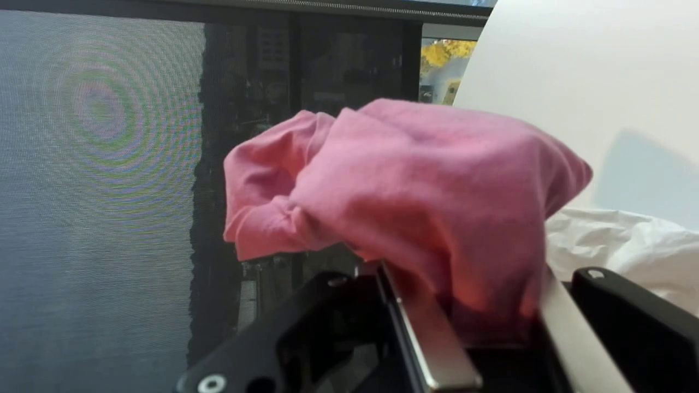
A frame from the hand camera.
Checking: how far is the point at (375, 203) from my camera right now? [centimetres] 11.0cm
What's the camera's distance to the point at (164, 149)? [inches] 44.5in
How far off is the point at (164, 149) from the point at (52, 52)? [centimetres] 35.4cm
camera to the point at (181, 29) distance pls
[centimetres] 106.5cm
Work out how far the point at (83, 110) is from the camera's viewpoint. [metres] 1.076m
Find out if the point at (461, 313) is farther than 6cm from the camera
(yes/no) Yes
